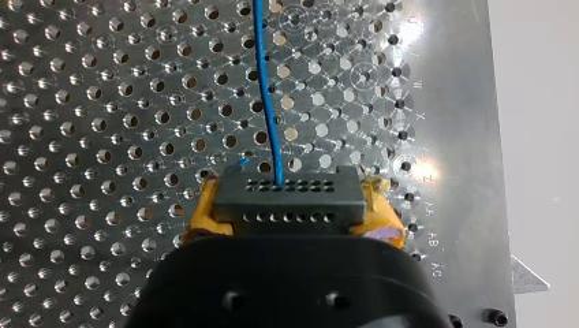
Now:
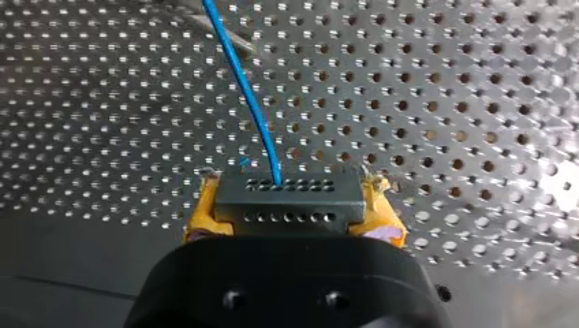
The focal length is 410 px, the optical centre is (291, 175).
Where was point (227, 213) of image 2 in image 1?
moved
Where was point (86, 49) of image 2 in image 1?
out of view
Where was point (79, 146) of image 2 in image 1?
out of view
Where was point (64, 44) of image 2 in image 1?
out of view
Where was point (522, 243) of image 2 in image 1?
hidden
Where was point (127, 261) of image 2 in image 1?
out of view
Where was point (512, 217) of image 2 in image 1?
hidden
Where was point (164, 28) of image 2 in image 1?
out of view
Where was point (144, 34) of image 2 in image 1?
out of view
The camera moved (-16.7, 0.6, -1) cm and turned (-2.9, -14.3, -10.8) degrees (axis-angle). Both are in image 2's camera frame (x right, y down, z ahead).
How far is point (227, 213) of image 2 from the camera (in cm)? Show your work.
In image 1: it moved, so can't triangulate
Depth by eye ≈ 12.0 cm
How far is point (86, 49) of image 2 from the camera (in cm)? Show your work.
In image 1: out of view, so can't triangulate
Depth by eye ≈ 38.0 cm
